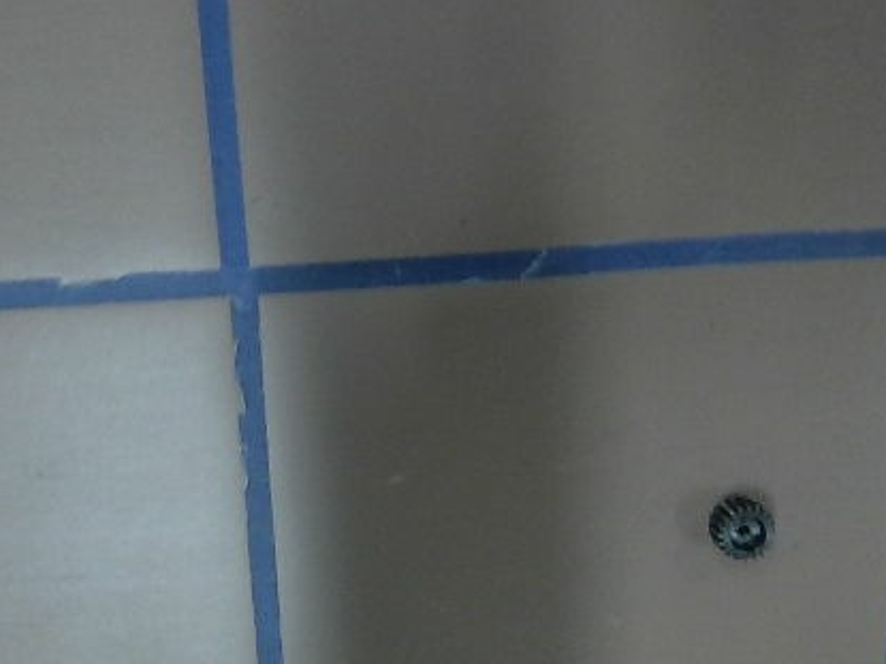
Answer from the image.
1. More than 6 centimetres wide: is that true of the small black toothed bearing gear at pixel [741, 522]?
No
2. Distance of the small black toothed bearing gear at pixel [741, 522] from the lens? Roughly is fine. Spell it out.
Thirty-six centimetres
